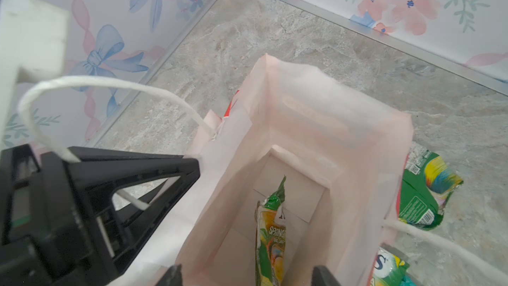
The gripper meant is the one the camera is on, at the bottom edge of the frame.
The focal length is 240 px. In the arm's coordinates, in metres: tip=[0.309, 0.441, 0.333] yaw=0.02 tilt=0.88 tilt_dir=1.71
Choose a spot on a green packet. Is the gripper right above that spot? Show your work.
Green packet: at (431, 182)
Spot straight below the gripper: (273, 257)
Offset right in the image ~ 0.243 m
Offset up in the image ~ 0.094 m
Image right, in the arm's axes = (cos(yaw), sin(yaw)) = (cos(0.02), sin(0.02)) = (1.000, 0.020)
Image up, in the arm's axes = (-sin(yaw), cos(yaw)) = (-0.020, 1.000)
Move = offset right * image right + offset up * image up = 0.243 * (1.000, 0.020) + 0.094 * (-0.020, 1.000) = (0.241, 0.099) m
Target = tip + move = (0.309, 0.441) + (0.241, 0.099) = (0.550, 0.540) m
Distance to move = sqrt(0.241**2 + 0.099**2) = 0.261 m
Lined up (within 0.02 m)? 0.261 >= 0.02, so no
